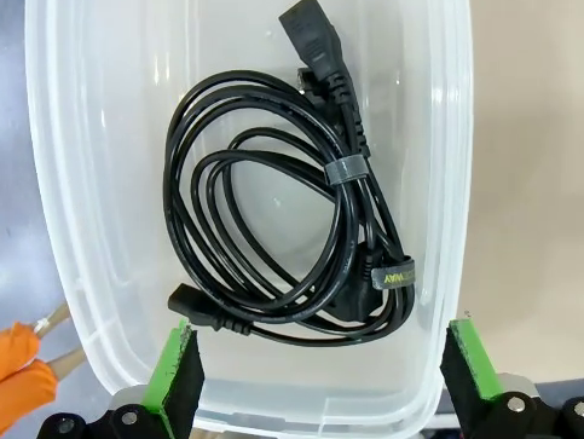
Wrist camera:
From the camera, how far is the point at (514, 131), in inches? 10.2 in
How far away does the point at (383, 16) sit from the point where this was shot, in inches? 9.8 in
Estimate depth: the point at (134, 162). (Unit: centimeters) 27.8 cm
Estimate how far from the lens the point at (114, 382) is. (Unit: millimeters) 252 mm
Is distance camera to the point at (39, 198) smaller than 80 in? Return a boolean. true
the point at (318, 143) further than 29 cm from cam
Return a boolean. false
